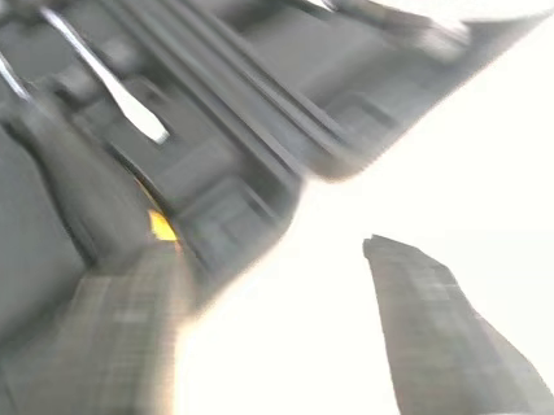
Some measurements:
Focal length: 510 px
The surface at column 252, row 119 and the surface at column 367, row 247: which of them is farther from the lens?
Answer: the surface at column 252, row 119
Estimate the distance between the camera and the surface at column 387, row 283. In cm, please.
Answer: approx. 8.4 cm
what's the real distance the surface at column 158, row 202 to the surface at column 129, row 193
In cm, please.
Answer: approx. 1.0 cm
Please tell me whether the surface at column 435, row 341 or the surface at column 252, row 136 is farther from the camera.
Answer: the surface at column 252, row 136
Between the surface at column 252, row 136 and the surface at column 435, row 341, how far is it, in cm?
Answer: approx. 10.7 cm
Checking: how far is the surface at column 129, row 193 from my camera right now, in cm?
Answer: approx. 15.5 cm
